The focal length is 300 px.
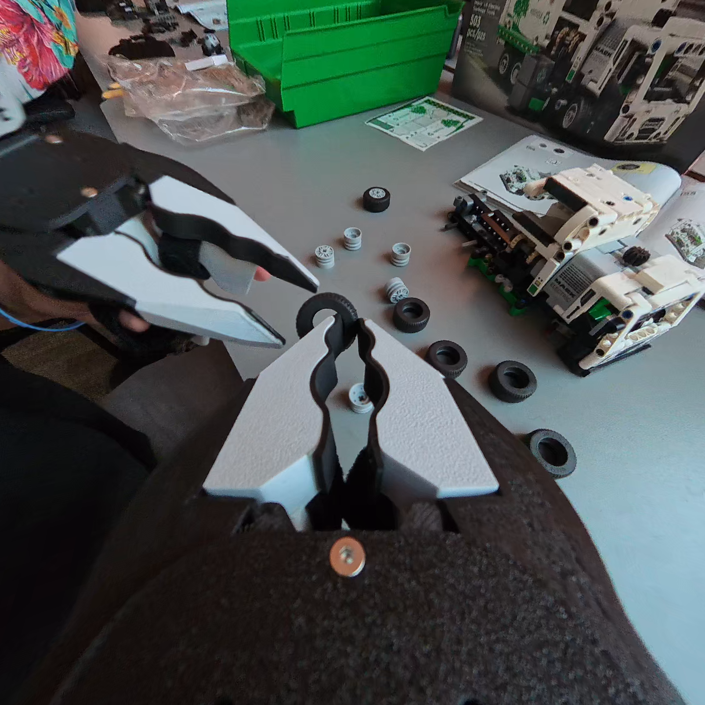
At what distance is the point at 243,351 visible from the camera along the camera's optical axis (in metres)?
0.238

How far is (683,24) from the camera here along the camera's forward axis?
29.4 centimetres

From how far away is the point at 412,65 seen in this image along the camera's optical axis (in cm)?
45.0

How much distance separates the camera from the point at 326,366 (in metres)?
0.103

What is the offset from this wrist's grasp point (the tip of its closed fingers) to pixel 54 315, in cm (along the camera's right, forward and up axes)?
(-19.1, 3.8, 0.9)

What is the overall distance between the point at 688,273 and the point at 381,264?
8.62 inches

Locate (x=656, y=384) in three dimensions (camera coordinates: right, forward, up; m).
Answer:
(0.230, 0.224, -0.025)

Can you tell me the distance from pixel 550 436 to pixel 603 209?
149 millimetres

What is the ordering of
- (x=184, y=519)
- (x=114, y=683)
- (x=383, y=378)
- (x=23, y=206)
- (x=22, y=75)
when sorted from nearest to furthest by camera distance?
(x=114, y=683), (x=184, y=519), (x=383, y=378), (x=23, y=206), (x=22, y=75)

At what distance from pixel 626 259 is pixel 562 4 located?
0.386m

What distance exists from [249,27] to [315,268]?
1.586 feet

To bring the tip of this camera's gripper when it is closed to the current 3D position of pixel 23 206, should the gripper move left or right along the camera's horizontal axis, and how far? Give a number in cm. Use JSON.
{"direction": "left", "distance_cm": 14.4}

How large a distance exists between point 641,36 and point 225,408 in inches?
21.61

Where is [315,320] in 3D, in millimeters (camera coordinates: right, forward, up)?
(-30, 243, 26)

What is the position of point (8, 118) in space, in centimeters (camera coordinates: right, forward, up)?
(-15.9, 13.7, 10.9)

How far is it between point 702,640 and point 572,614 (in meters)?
0.208

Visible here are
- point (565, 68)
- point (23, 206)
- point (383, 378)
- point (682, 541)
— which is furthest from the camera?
point (565, 68)

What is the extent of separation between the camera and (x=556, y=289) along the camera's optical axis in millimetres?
219

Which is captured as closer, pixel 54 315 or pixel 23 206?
pixel 23 206

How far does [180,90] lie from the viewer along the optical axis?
0.373 meters

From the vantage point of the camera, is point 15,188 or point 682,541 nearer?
point 15,188

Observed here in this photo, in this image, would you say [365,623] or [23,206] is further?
[23,206]

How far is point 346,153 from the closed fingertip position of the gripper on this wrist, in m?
0.356

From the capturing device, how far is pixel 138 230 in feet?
0.537

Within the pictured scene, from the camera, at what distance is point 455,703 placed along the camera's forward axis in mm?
36

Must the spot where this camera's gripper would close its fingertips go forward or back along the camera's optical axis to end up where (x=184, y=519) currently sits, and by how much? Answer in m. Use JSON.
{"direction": "back", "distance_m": 0.094}

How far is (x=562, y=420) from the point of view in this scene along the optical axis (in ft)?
0.688
